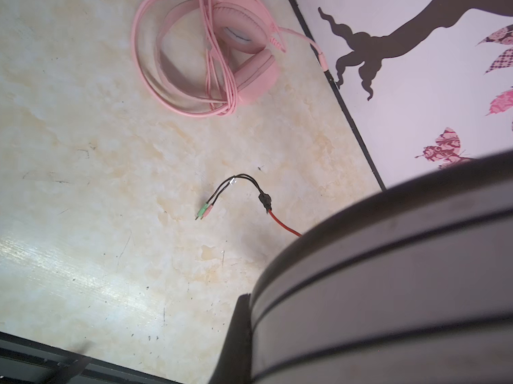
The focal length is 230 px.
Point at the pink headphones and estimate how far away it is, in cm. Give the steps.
Pixel: (237, 19)
Opposite edges: (140, 75), (271, 15)
Apparent size = sqrt((271 - 140)^2 + (75 - 15)^2) = 144 px
Physical size: about 21.7 cm
Depth = focal length * physical size / apparent size = 230 * 21.7 / 144 = 34.7 cm
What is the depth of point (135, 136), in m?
0.355
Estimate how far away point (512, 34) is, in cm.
36.7
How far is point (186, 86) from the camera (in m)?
0.389
